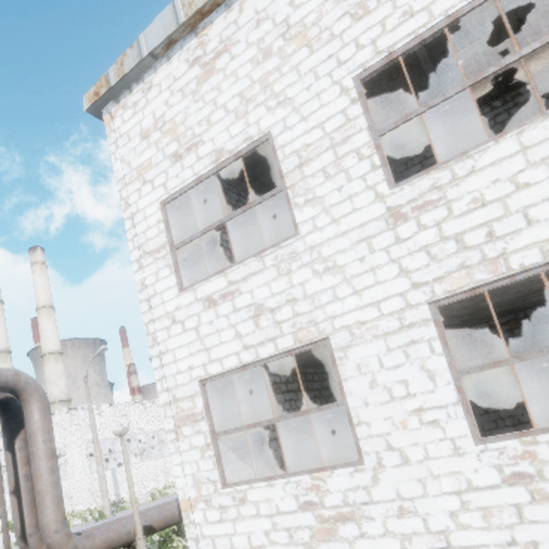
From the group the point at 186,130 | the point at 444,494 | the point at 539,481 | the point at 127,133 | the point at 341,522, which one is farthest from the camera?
the point at 127,133

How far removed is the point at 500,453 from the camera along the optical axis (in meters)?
6.53

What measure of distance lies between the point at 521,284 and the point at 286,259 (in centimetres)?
544

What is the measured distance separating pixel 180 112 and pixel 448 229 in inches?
242

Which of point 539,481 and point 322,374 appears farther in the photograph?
point 322,374

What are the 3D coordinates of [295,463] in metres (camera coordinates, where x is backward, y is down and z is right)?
(-12.68, 5.24, 0.55)

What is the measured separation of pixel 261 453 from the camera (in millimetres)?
11479

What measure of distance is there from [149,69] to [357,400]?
8584 mm

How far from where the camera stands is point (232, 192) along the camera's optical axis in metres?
15.7

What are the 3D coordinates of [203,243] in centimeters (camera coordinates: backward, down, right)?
(-1295, -79, -199)

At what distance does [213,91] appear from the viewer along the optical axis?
10112mm

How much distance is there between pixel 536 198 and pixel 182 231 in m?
7.92

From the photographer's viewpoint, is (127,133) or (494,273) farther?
(127,133)

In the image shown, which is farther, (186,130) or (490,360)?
(490,360)

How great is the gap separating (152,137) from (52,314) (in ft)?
180

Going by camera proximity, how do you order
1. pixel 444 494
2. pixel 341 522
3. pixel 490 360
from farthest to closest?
pixel 490 360 > pixel 341 522 > pixel 444 494

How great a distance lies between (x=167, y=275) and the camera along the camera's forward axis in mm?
9980

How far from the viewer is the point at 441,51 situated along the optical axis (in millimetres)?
14581

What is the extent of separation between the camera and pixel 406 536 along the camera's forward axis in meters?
6.85

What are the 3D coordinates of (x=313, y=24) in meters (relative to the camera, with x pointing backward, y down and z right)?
(-9.17, -4.30, 0.60)

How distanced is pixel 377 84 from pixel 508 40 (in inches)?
150

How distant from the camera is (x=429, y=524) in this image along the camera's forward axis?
6.75 metres

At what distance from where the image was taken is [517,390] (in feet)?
48.5
